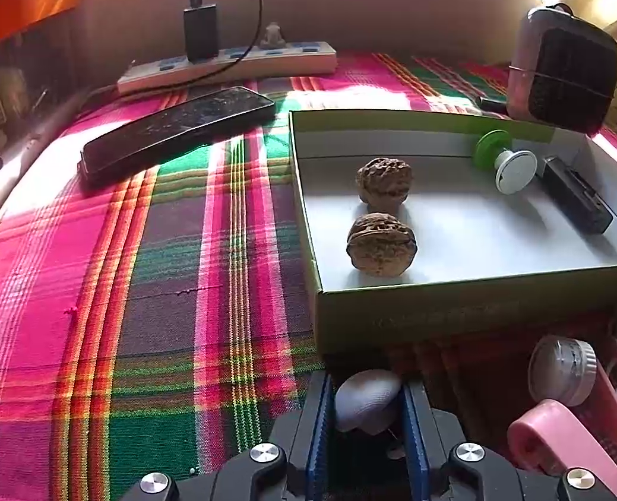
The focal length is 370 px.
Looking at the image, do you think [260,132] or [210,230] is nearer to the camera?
[210,230]

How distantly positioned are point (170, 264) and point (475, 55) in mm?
610

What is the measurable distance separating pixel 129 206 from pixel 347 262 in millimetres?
141

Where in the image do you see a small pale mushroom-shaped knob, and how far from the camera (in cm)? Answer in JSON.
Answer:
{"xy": [367, 399], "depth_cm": 10.0}

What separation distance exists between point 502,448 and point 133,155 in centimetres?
27.4

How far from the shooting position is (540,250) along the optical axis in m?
0.175

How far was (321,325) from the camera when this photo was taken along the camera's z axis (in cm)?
11.9

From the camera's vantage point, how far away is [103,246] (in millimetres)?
185

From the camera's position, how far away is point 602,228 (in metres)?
0.182

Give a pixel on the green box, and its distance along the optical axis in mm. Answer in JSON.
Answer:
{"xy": [483, 312], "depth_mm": 125}

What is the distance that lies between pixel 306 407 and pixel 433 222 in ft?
0.427

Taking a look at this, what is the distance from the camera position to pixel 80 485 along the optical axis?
9.5cm

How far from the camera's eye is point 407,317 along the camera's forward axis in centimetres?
12.1

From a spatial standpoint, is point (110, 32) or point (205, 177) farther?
point (110, 32)

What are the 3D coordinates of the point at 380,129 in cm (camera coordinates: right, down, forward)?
(4.4, -7.9, 22.4)

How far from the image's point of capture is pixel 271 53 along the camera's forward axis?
37.4 centimetres

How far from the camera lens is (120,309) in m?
0.153

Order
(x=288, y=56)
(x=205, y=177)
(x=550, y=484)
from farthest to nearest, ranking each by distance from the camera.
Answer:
(x=288, y=56)
(x=205, y=177)
(x=550, y=484)

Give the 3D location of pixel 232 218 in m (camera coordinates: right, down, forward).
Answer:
(-0.041, -0.018, 0.196)

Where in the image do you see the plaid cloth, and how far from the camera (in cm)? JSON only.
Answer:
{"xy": [145, 315], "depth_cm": 15.1}
